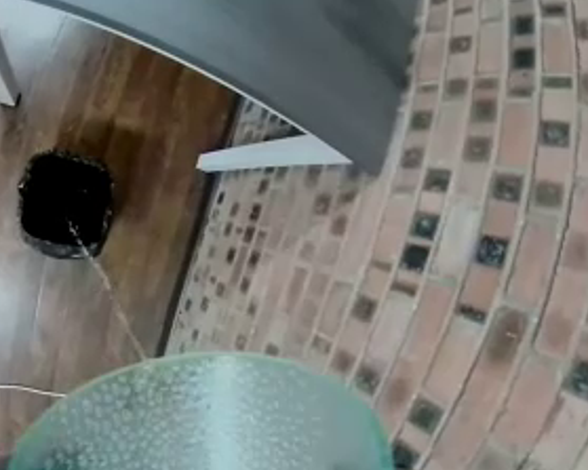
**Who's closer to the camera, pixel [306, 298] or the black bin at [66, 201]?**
Pixel [306, 298].

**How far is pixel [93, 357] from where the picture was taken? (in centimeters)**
Roughly 97.9 cm.

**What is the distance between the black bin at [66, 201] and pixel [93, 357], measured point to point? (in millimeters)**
Roughly 612 mm.

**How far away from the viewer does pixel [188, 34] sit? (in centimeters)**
Roughly 38.0 cm.

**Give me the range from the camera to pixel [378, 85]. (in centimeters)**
Roughly 61.5 cm.

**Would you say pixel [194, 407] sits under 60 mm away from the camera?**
Nope.

